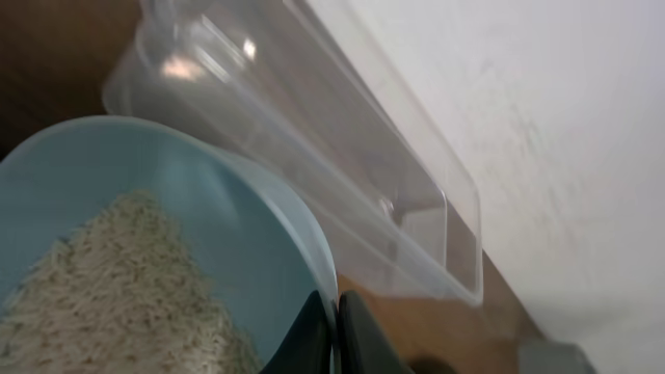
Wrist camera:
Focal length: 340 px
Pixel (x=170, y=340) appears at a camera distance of 126 millimeters.
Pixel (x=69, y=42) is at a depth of 188 millimeters.
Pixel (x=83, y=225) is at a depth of 120 millimeters.
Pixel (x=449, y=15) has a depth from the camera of 351 millimeters.
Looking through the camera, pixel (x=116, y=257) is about 121 millimeters away.
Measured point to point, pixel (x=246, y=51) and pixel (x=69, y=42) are 125 millimeters apart.
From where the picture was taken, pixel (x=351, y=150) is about 373 millimeters away.
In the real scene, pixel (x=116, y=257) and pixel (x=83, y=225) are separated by 16 millimeters, point to point.
